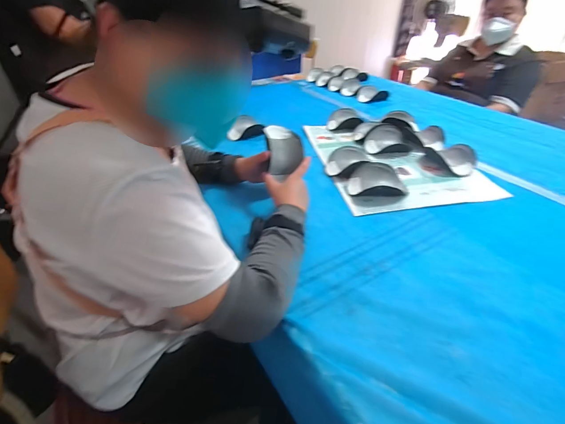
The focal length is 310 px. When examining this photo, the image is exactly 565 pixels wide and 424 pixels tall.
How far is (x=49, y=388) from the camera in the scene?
0.742 m

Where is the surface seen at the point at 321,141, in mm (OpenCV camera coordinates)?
(127, -231, 1014)

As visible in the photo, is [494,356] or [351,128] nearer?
[494,356]

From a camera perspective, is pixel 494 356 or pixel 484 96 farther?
pixel 484 96

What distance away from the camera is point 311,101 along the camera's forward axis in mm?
1331

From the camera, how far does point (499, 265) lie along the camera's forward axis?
57.4 centimetres

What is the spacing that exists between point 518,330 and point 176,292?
1.648ft

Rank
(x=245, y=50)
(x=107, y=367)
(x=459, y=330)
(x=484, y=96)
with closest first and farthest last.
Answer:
(x=245, y=50) < (x=459, y=330) < (x=107, y=367) < (x=484, y=96)

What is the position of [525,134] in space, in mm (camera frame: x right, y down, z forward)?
(829, -264, 1056)

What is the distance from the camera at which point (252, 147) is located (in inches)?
40.48

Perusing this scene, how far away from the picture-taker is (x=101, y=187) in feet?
1.095

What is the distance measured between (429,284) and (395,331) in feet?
0.408

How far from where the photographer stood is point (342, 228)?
2.126 ft

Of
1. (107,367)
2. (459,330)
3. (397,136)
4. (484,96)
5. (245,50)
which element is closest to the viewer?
(245,50)

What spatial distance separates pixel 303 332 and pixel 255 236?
0.194 meters

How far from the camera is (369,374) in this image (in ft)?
1.331

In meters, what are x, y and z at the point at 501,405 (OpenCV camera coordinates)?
(0.268, 0.237, 0.380)

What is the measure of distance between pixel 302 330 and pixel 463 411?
0.220 metres

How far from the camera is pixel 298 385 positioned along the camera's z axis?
0.460 metres

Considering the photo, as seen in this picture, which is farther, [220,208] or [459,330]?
[220,208]

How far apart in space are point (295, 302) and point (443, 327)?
0.743 feet

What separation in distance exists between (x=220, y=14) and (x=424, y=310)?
49.7 cm

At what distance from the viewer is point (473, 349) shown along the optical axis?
44.0 centimetres
